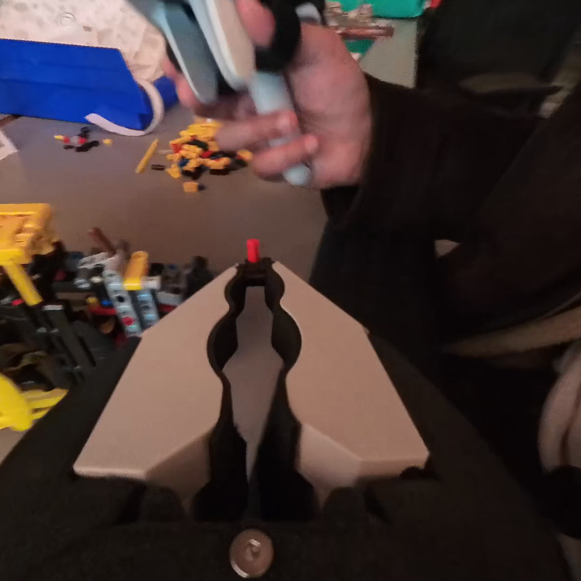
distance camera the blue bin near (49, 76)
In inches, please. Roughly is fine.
Depth: 19 in.
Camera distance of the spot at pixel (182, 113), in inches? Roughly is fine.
About 22 in.
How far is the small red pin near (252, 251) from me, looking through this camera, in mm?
Depth: 144 mm.
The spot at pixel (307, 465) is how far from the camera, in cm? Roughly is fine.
I'd say 7 cm.
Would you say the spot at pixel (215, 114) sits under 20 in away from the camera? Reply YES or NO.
YES.
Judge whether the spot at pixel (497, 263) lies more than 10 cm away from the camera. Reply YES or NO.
YES.
